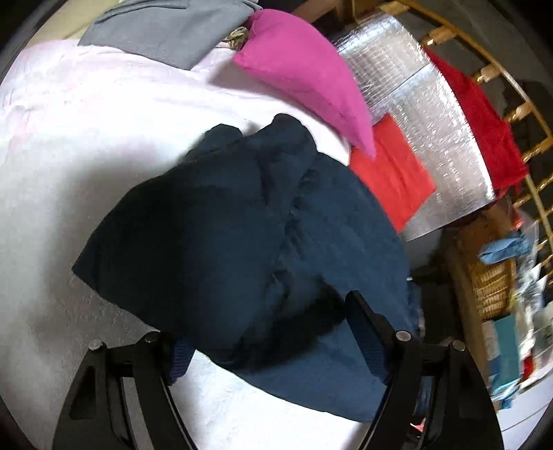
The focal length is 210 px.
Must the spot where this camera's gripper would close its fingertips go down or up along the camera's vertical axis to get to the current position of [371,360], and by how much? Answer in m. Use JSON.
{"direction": "down", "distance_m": 0.022}

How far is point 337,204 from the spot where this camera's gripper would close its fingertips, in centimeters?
10.5

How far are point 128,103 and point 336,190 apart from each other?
24.8cm

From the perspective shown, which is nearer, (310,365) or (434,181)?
(310,365)

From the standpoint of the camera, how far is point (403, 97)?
61.8 centimetres

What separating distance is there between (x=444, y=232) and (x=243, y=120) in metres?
1.090

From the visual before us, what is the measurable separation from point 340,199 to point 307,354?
0.459 ft

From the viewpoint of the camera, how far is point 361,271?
0.173m

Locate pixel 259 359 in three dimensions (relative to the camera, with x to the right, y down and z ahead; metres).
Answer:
(-0.010, 0.069, 0.107)

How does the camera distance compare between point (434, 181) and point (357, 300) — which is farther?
point (434, 181)

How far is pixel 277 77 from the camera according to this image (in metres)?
0.278

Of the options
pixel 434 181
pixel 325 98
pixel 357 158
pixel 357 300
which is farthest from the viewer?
pixel 434 181

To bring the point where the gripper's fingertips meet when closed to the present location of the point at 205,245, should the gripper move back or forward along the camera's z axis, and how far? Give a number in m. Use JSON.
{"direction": "back", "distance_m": 0.027}

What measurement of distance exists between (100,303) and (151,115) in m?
0.195

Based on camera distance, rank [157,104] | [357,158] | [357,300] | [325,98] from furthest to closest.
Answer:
[357,158] → [325,98] → [157,104] → [357,300]

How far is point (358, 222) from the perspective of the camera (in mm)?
198

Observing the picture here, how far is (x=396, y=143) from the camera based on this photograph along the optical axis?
692 millimetres

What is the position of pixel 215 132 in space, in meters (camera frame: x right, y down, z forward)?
(-0.061, -0.105, 0.188)

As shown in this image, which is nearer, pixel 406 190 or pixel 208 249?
pixel 208 249

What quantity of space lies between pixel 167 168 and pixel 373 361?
0.210 metres

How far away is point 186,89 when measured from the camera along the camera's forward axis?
239 millimetres

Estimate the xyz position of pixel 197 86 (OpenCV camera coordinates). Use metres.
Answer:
(-0.133, -0.253, 0.272)

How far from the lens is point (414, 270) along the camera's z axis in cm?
106.5

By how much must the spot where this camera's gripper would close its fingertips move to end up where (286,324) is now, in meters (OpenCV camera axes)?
(0.006, 0.018, -0.008)

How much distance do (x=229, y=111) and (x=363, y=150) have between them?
1.111 feet

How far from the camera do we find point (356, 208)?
0.665 feet

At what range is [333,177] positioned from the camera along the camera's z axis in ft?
0.666
